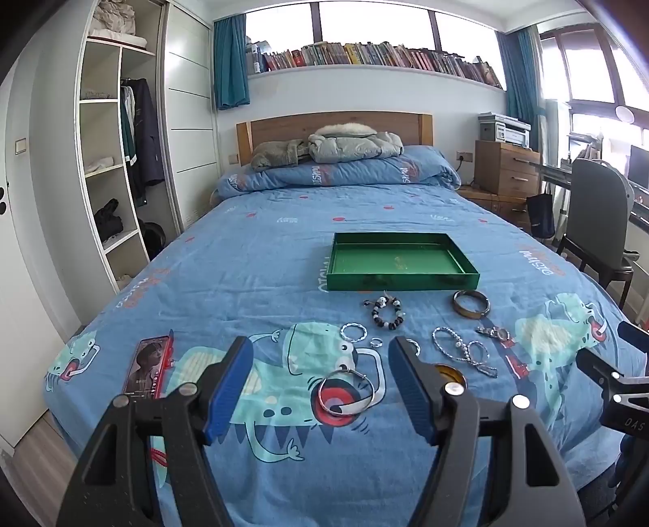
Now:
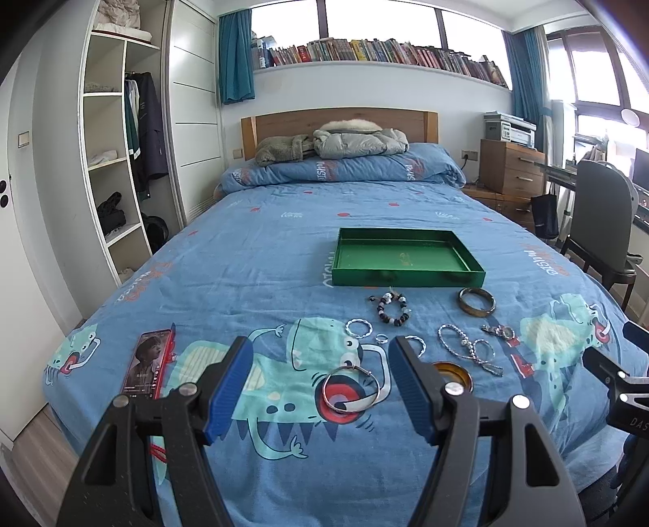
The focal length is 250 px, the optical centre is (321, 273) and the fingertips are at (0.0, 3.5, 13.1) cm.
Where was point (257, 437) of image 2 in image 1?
[254, 440]
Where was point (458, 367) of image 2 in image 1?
[453, 369]
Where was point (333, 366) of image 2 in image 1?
[328, 370]
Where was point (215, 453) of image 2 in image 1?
[214, 456]
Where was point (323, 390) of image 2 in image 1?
[319, 393]
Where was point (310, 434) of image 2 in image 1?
[306, 437]
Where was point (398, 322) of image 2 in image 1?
[392, 325]
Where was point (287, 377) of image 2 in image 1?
[284, 381]
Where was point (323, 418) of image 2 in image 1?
[319, 422]
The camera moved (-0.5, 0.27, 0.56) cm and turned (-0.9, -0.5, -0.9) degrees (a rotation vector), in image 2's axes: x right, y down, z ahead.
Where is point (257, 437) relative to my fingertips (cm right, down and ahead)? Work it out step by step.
Match in image 1: (254, 440)
Lens distortion: too large to triangulate
Depth: about 22.9 cm
Right of the camera: about -7.2 cm
Down from the camera: about 18.4 cm
Offset = (right, down, depth) - fingertips = (-7.2, 18.4, 22.9) - (0.0, 3.5, 13.1) = (-7.2, 14.9, 9.8) cm
Between the fingers? no
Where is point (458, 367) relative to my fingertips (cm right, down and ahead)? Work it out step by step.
Match in image 1: (453, 369)
Lens distortion: too large to triangulate
Depth: about 27.2 cm
Right of the camera: about 17.9 cm
Down from the camera: about 12.2 cm
Offset = (right, down, depth) - fingertips = (17.9, 12.2, 27.2) - (0.0, 3.5, 13.1) = (17.9, 8.7, 14.1) cm
Between the fingers? no
